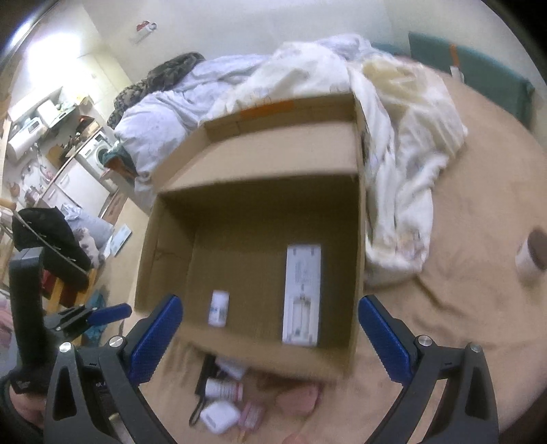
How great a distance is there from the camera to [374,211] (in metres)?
0.258

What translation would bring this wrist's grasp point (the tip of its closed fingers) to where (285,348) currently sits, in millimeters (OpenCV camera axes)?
(14, 92, 87)

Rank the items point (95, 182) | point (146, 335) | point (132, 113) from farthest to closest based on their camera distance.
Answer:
point (95, 182) → point (132, 113) → point (146, 335)

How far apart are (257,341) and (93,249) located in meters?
1.874

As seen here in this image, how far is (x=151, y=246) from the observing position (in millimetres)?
277

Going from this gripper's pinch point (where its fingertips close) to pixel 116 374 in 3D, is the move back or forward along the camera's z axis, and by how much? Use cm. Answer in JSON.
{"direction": "back", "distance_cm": 8.6}

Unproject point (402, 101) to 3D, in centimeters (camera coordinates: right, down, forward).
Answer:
(24.5, -25.4, 27.7)

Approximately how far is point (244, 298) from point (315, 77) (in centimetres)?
39.5

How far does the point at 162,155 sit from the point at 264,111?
33.9 centimetres

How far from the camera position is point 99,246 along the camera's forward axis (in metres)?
1.483

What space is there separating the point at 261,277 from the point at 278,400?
172 millimetres

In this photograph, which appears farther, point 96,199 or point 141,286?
point 96,199

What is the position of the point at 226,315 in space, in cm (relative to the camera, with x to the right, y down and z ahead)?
(-6.7, 11.4, 28.6)

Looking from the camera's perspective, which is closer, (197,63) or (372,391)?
(372,391)

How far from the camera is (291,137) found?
0.271 meters

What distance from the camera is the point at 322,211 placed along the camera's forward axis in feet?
0.895

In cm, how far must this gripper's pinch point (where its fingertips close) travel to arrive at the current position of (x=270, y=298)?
15.5

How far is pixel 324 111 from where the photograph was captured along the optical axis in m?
0.285

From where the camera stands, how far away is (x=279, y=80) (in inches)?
12.51

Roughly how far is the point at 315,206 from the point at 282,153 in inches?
3.08

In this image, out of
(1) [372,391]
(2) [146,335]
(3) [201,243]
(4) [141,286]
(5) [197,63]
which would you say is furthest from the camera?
(5) [197,63]

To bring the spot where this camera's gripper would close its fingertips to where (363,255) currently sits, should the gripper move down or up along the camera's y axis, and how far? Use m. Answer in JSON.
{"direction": "up", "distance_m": 0.022}

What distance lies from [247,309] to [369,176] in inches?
10.02

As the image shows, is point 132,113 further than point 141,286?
Yes

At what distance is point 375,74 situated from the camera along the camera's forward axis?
0.305 m

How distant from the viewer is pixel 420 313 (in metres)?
0.202

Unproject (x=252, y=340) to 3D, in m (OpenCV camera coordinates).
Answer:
(-0.025, 0.130, 0.240)
